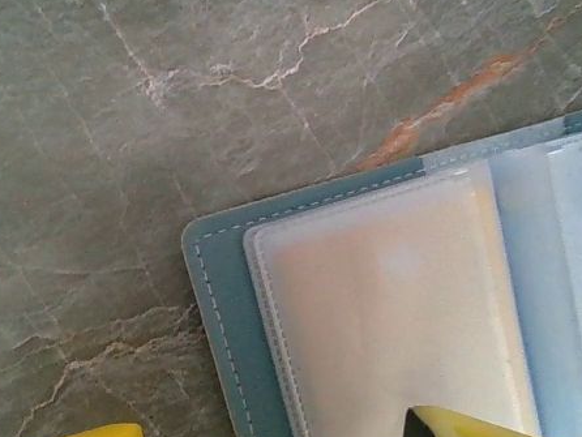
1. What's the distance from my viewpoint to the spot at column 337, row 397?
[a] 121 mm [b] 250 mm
[a] 121 mm
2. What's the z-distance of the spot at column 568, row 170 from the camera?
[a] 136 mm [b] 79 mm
[a] 136 mm
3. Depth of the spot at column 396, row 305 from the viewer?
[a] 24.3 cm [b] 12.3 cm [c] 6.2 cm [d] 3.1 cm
[b] 12.3 cm
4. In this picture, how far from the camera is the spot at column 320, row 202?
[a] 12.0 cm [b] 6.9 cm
[a] 12.0 cm
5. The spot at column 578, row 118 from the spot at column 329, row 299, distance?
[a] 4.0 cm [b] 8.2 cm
[b] 8.2 cm
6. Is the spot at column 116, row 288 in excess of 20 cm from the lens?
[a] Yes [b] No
[b] No
